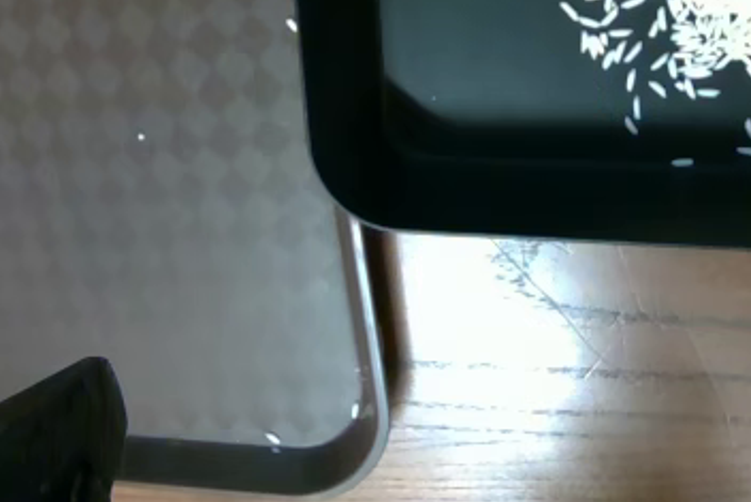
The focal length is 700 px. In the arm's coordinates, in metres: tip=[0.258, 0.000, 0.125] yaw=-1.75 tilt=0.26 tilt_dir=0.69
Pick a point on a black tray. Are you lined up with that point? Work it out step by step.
Black tray: pixel (468, 135)
Where the gripper would land: (538, 161)
Offset right in the image ≈ -0.024 m
Offset up in the image ≈ 0.007 m
Image right, in the arm's axes = (cos(yaw), sin(yaw)) = (cos(-1.75), sin(-1.75)) = (-0.178, -0.984)
Image up, in the arm's axes = (-sin(yaw), cos(yaw)) = (0.984, -0.178)
Move = offset right × image right + offset up × image up = -0.024 × (-0.178, -0.984) + 0.007 × (0.984, -0.178) = (0.011, 0.022) m
Goal = tip + move = (0.258, 0.000) + (0.011, 0.022) = (0.269, 0.022) m
Length of the move = √(0.011² + 0.022²) = 0.025 m
Lined up (within 0.02 m)? 0.025 ≥ 0.02, so no
